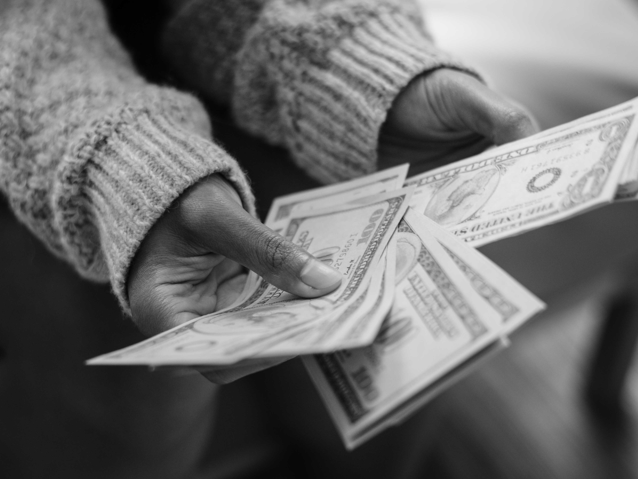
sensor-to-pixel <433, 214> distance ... 15.8 in.
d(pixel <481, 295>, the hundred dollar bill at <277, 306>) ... 3.1 in.
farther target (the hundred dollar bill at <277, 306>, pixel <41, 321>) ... Pixel <41, 321>.
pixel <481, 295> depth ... 14.3 in.
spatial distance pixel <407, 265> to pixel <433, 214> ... 1.1 in.
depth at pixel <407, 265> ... 15.2 in.
